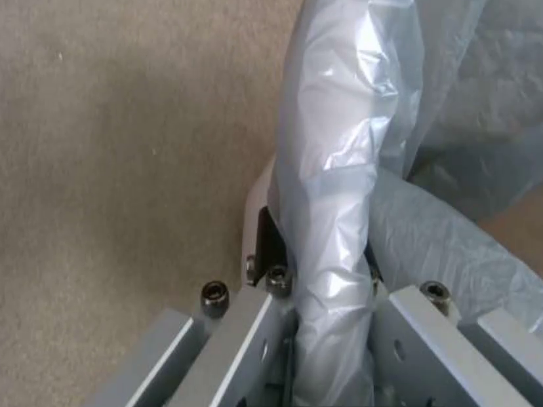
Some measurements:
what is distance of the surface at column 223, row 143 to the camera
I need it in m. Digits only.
0.364
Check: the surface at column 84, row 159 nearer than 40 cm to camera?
Yep
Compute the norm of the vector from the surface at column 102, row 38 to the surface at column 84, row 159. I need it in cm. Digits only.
9.8
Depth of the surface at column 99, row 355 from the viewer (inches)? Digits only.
11.8
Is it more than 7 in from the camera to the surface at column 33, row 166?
Yep
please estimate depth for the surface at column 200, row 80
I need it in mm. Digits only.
363
